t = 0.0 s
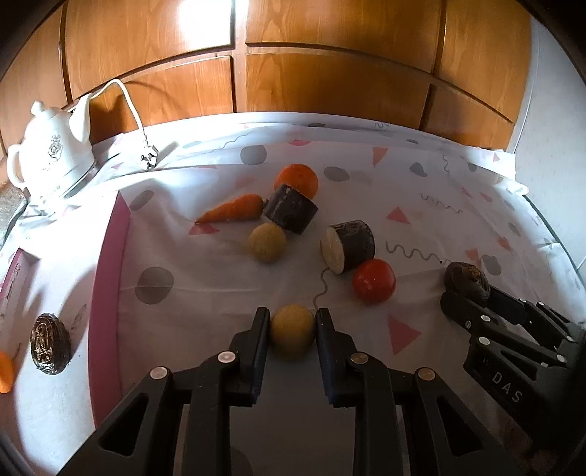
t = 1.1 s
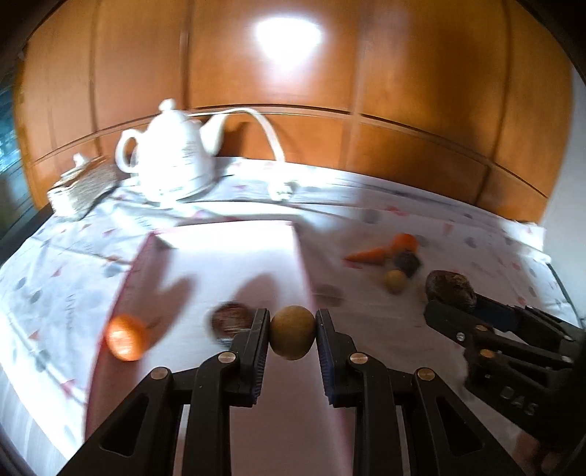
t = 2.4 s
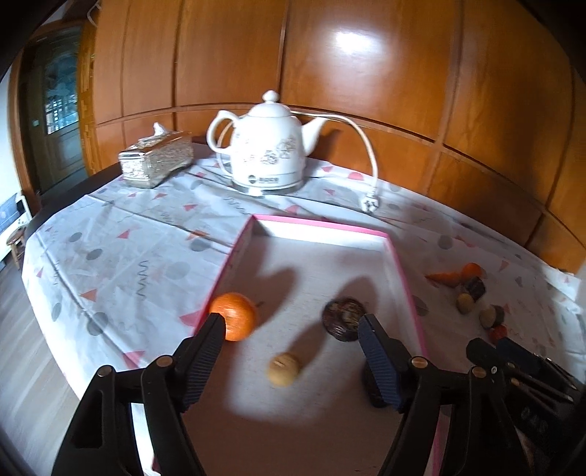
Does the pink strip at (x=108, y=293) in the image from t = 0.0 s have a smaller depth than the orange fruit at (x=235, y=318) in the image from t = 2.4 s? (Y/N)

Y

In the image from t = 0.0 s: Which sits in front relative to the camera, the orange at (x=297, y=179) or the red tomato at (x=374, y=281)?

the red tomato

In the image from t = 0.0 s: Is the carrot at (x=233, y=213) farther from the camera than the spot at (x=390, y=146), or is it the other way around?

the spot at (x=390, y=146)

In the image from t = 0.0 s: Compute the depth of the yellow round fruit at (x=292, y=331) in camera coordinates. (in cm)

10.4 centimetres

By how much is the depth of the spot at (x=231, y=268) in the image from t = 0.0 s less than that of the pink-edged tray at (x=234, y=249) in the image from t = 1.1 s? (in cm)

12.5 centimetres

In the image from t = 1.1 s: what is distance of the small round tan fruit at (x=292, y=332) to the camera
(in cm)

10.5 centimetres

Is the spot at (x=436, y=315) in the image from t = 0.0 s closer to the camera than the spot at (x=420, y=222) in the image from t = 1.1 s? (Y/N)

Y

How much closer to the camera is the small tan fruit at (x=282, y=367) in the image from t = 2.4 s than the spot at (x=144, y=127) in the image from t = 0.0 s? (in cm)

16.4 centimetres

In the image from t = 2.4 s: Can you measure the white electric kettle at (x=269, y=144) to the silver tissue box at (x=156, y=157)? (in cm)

27.0 centimetres

